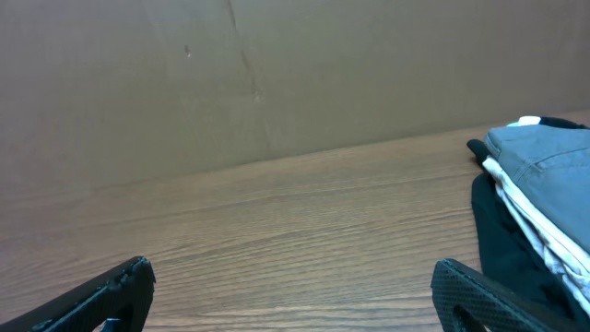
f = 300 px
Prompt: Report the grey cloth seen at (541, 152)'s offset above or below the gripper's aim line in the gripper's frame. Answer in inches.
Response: Move the gripper 2.1 in down.

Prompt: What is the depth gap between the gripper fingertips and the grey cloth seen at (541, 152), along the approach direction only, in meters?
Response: 0.234 m more.

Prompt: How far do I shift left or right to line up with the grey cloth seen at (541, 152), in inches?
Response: Estimate: 10.8 in to the right.

